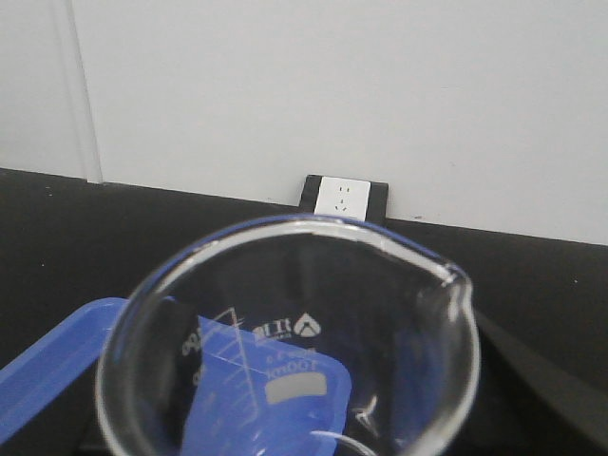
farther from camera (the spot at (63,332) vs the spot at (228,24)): the spot at (228,24)
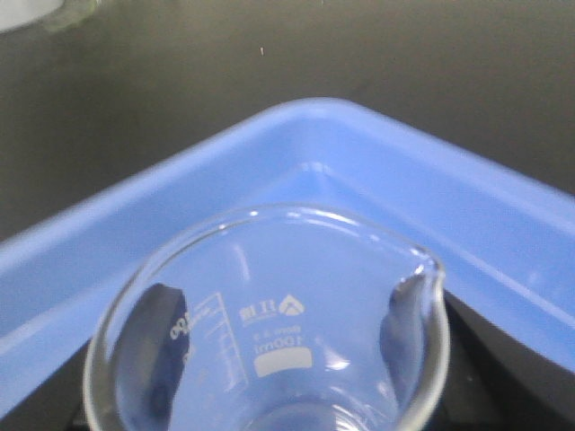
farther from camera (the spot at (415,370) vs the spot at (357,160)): the spot at (357,160)
